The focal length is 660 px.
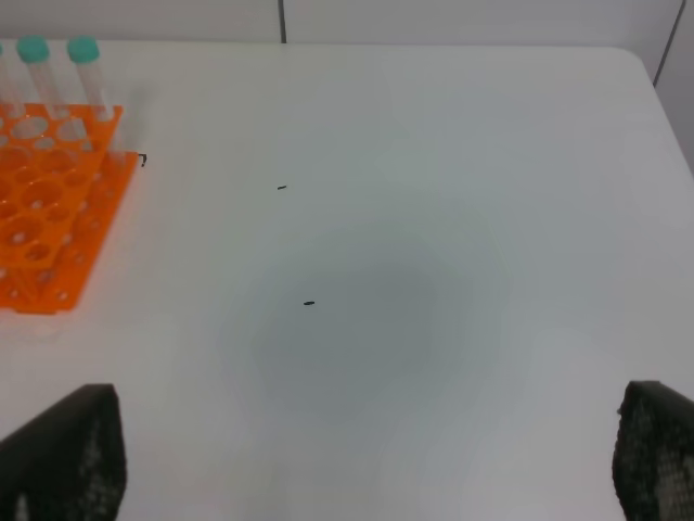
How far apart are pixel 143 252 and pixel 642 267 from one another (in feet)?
1.22

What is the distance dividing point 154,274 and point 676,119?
0.59 metres

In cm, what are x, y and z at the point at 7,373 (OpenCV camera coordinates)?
(-21.9, 7.2, 42.7)

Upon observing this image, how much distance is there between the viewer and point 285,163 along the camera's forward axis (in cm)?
56.3

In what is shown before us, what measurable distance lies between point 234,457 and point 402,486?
0.328 feet

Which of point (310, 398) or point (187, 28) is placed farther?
point (187, 28)

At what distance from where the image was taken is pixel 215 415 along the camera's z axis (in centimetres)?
41.0

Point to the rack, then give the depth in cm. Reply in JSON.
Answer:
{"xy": [43, 217], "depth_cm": 46.1}

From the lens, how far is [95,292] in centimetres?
47.1

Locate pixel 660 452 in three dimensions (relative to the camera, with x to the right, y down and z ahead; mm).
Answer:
(47, 29, 101)

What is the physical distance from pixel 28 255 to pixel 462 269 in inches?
11.86

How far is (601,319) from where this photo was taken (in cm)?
46.3

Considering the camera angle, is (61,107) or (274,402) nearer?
(274,402)

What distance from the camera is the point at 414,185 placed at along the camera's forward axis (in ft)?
1.80

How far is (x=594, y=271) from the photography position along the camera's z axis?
1.610 feet

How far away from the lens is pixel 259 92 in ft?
2.06

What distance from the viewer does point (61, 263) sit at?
472 mm

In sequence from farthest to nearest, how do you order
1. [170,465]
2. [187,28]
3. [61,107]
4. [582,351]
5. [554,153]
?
[187,28], [554,153], [61,107], [582,351], [170,465]
